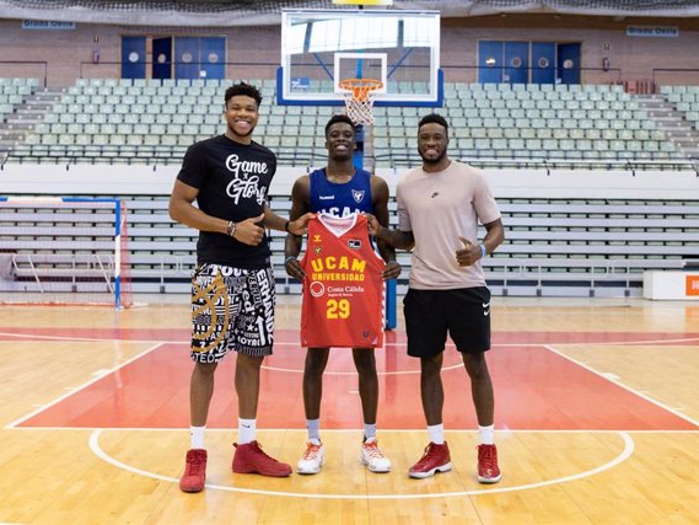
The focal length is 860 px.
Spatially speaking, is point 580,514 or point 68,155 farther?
point 68,155

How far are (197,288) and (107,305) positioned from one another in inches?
407

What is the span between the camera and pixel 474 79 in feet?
74.8

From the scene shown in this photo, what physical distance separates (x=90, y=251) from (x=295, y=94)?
8381mm

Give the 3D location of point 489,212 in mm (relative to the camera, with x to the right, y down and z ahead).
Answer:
(662, -238, 4081)

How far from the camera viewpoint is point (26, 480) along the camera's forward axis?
12.9 feet

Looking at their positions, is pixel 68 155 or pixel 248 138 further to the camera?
pixel 68 155

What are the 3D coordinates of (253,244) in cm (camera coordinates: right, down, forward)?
(-42, -8, 382)

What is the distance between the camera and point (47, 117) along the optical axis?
19257 millimetres

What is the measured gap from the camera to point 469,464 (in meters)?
4.31

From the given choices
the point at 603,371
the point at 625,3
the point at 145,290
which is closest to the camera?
the point at 603,371

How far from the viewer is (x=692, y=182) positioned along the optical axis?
1720 centimetres

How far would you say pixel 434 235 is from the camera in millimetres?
4072

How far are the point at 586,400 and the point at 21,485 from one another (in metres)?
3.84

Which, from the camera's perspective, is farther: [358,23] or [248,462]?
[358,23]

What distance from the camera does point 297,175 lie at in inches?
652

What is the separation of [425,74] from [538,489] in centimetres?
706

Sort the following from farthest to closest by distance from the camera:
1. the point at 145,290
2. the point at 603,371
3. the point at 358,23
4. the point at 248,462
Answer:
the point at 145,290 → the point at 358,23 → the point at 603,371 → the point at 248,462

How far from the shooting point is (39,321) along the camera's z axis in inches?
449

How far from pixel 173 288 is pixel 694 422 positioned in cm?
1245

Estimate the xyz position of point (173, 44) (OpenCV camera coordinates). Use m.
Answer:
(-4.77, -5.90, 23.39)

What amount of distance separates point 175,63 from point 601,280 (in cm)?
1234

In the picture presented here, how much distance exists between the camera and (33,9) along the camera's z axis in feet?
70.7
